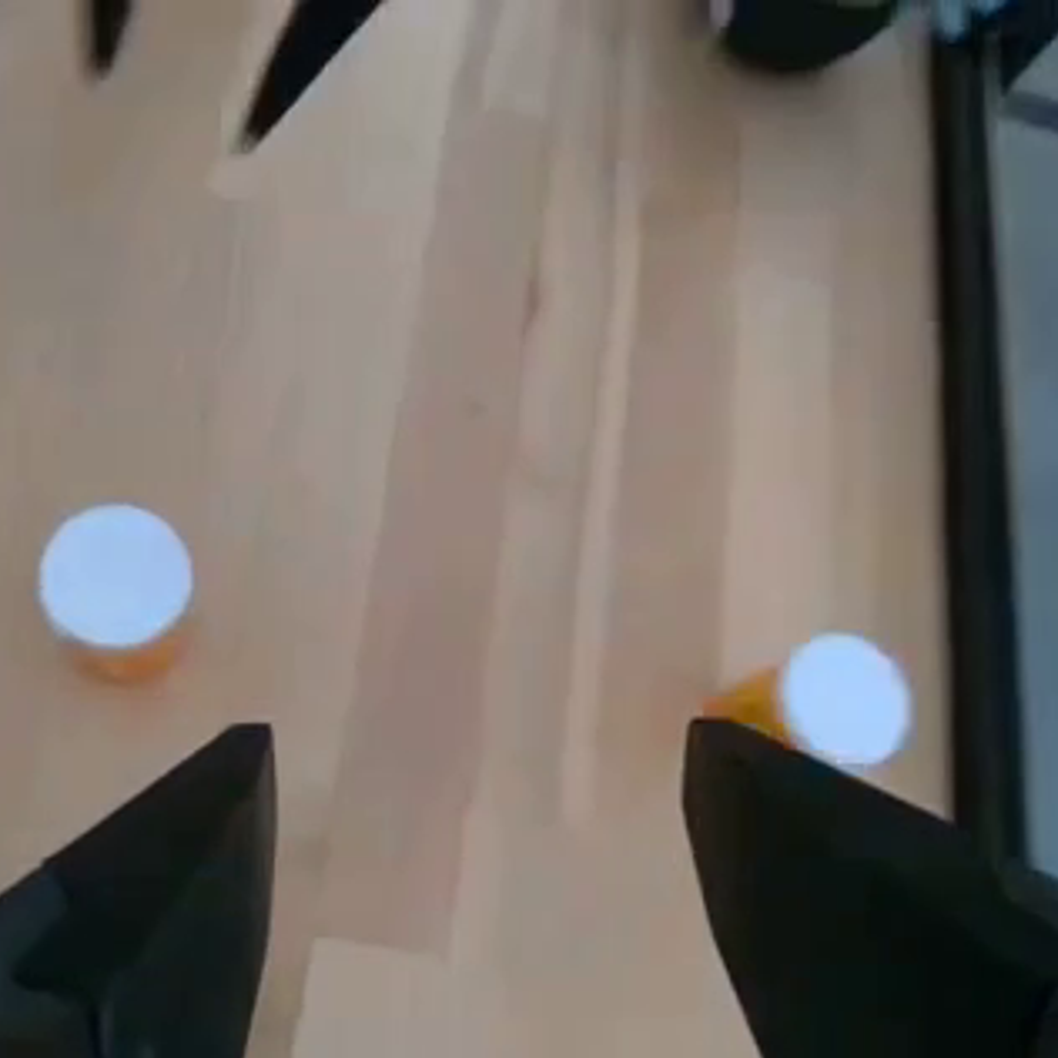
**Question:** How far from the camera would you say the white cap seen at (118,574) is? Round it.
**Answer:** around 33 cm

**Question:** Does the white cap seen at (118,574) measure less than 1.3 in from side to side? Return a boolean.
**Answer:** false

